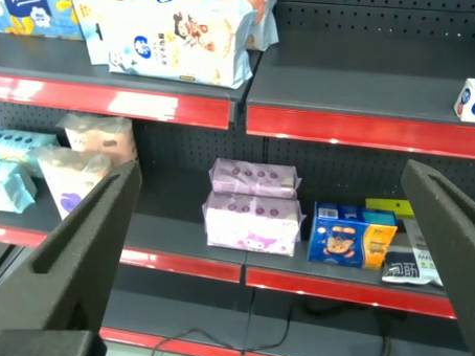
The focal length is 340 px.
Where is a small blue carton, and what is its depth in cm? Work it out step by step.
Pixel: (351, 235)
Endpoints: (311, 230), (390, 242)
Span in pixels = √((390 - 311)² + (242 - 230)²) = 80 px
True span ≈ 16.0 cm
Distance = focal length × true span / span in pixels = 340 × 16.0 / 80 = 68.0 cm
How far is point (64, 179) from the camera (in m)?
0.70
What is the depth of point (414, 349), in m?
0.99
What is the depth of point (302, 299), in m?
1.07
